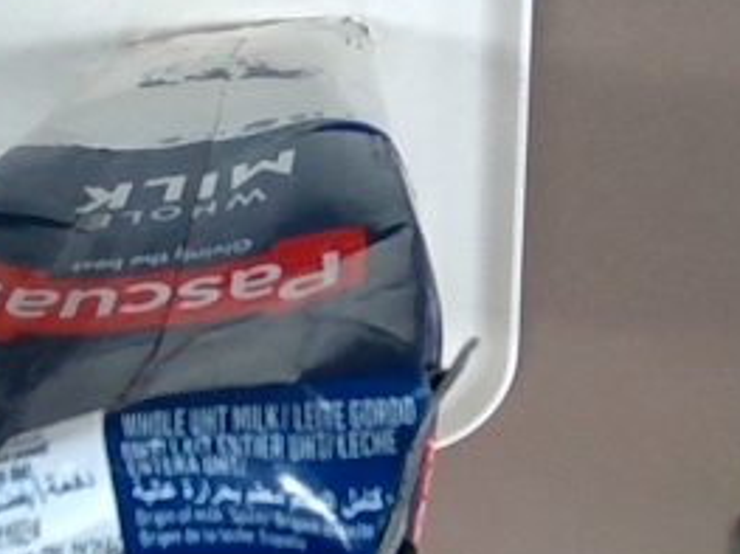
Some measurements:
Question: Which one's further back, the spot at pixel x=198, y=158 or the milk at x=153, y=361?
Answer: the spot at pixel x=198, y=158

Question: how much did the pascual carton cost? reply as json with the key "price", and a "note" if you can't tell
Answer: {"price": null, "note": "can't tell the price from the photo"}

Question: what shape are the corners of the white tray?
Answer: the corner you can see is rounded.

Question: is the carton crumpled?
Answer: yes, it looks creased and squashed.

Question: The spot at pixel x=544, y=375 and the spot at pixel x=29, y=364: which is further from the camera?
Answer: the spot at pixel x=544, y=375

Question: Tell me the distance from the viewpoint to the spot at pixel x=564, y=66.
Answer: approx. 31.0 centimetres

